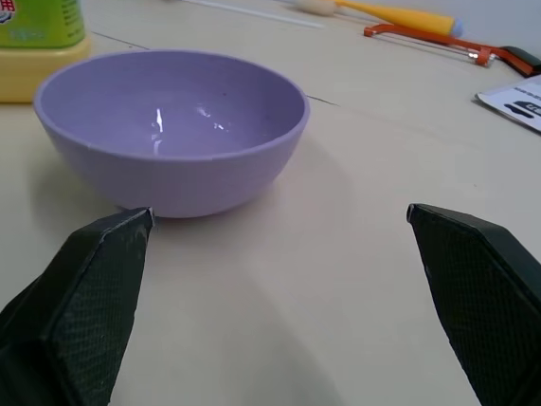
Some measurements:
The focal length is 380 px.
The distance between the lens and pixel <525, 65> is 497 millimeters.
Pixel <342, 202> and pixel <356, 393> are 113 millimeters apart.
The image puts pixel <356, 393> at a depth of 131 millimeters.
